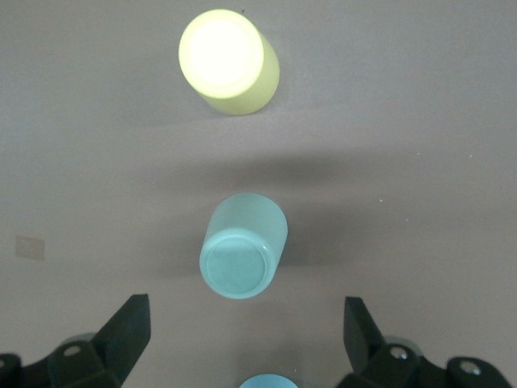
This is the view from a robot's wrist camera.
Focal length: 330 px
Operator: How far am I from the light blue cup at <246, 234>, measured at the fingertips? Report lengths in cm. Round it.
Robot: 8
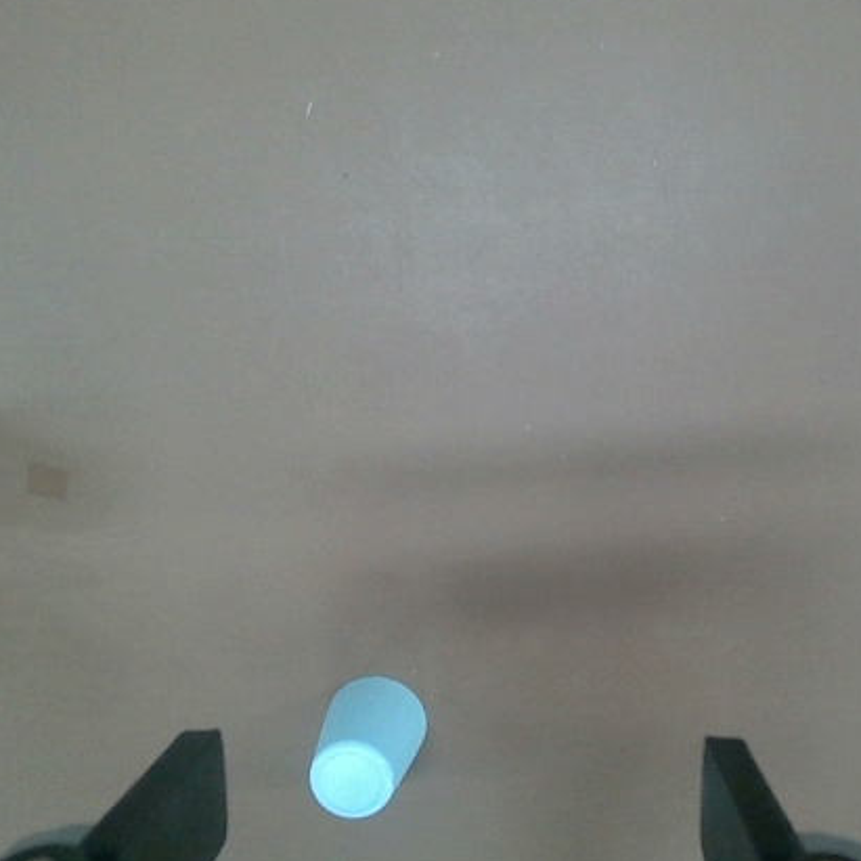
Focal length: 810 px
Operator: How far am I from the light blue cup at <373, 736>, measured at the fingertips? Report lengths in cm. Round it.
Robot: 41
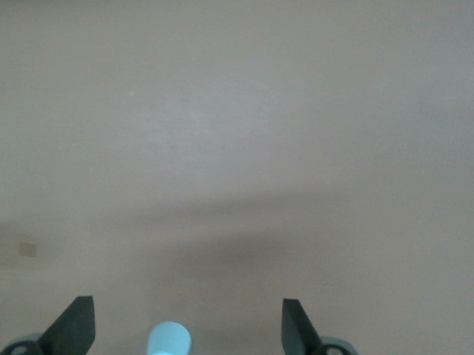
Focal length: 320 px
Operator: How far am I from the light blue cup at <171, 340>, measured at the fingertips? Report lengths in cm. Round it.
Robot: 42
